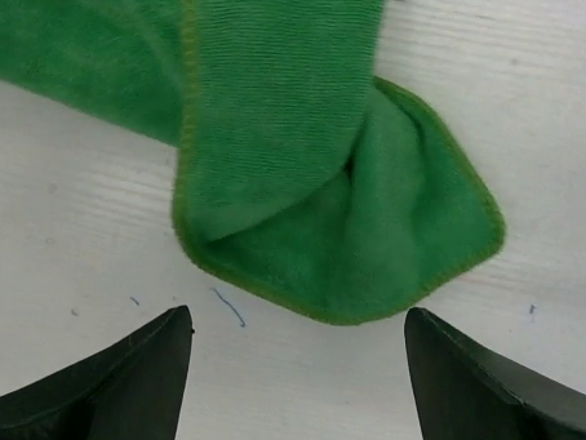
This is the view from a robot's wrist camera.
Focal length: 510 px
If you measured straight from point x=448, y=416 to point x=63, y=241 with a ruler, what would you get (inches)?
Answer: Around 7.5 inches
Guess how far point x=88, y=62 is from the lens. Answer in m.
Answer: Around 0.196 meters
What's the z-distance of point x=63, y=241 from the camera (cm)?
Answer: Around 23.1 centimeters
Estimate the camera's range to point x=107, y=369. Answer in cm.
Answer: Around 9.4 centimeters
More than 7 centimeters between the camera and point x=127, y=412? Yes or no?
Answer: Yes
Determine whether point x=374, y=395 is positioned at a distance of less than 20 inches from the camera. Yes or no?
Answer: Yes
